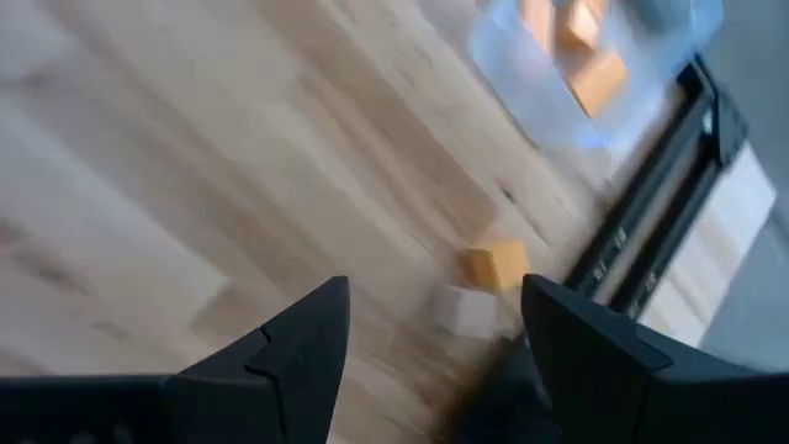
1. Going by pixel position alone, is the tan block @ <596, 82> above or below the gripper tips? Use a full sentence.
In the photo, the tan block @ <596, 82> is above the gripper tips.
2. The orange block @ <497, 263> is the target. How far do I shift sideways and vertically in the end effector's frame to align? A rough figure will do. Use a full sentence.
The sideways and vertical offset from the gripper's axis to the orange block @ <497, 263> is 6 cm to the right and 7 cm down.
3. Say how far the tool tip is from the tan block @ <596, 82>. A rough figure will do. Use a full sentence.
The tan block @ <596, 82> lies roughly 28 cm from the fingertips.
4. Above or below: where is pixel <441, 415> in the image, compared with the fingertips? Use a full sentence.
Pixel <441, 415> appears below the fingertips in the image.
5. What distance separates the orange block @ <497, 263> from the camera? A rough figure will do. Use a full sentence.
The picture puts the orange block @ <497, 263> at a depth of 28 cm.
